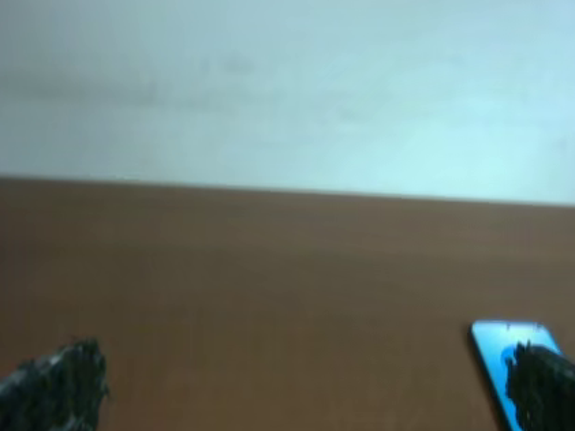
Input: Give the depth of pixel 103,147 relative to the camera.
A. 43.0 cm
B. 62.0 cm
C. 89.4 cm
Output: B. 62.0 cm
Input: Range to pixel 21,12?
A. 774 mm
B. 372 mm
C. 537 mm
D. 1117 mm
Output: C. 537 mm
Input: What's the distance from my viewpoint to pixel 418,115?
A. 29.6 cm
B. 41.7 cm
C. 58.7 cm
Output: C. 58.7 cm
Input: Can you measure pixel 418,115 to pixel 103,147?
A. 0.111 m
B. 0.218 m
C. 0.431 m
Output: C. 0.431 m
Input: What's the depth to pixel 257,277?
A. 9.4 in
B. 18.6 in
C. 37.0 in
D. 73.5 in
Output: B. 18.6 in
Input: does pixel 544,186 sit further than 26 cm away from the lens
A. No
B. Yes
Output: B. Yes
